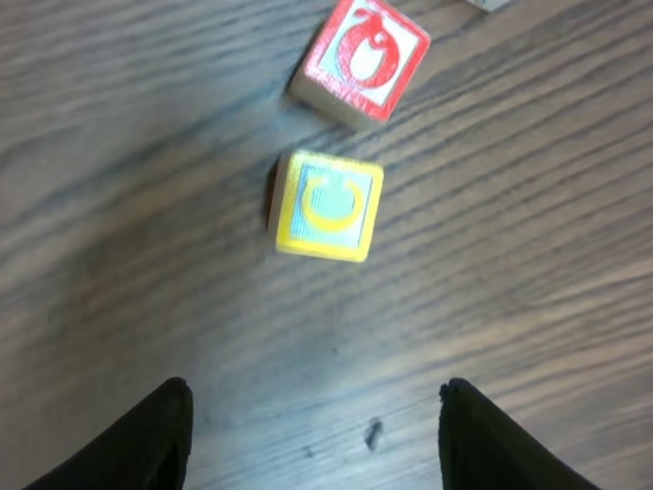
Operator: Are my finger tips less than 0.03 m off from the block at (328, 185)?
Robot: no
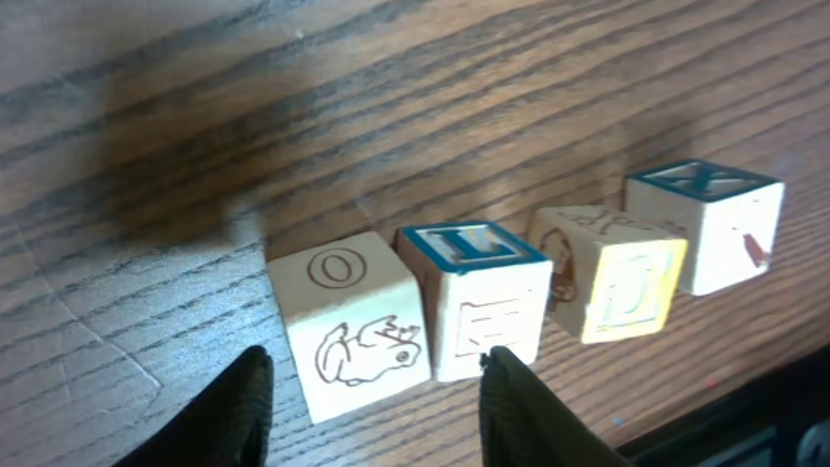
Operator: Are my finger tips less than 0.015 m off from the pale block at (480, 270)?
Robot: no
